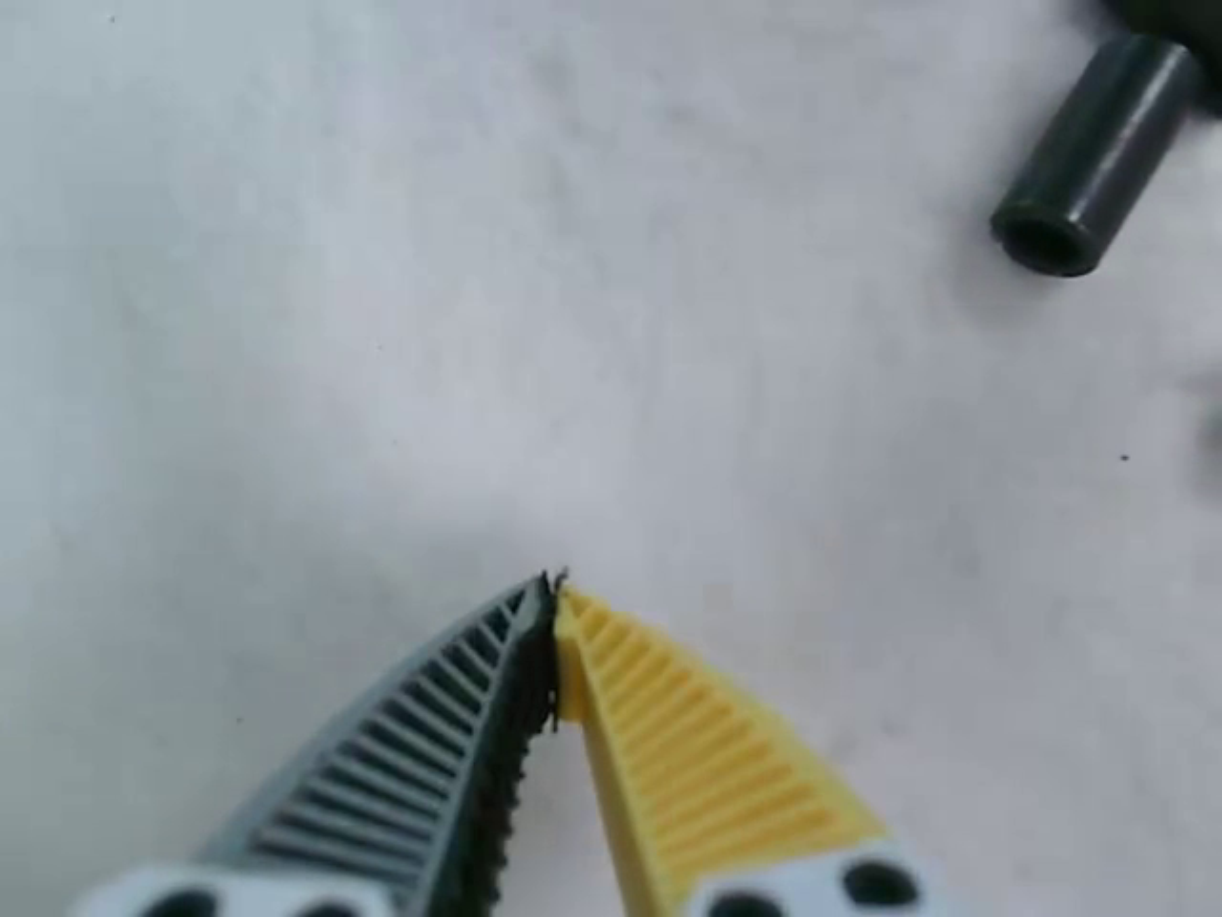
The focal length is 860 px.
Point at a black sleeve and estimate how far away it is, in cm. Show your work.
Position in the image: (1093, 157)
Endpoints: (1050, 124), (1146, 183)
Size in pixels = sqrt((1146 - 1050)**2 + (183 - 124)**2) = 113 px
Physical size ~ 1.7 cm
Distance = focal length * physical size / size in pixels = 860 * 1.7 / 113 = 12.9 cm
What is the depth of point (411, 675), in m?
0.105
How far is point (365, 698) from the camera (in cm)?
10.1
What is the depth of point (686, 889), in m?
0.078
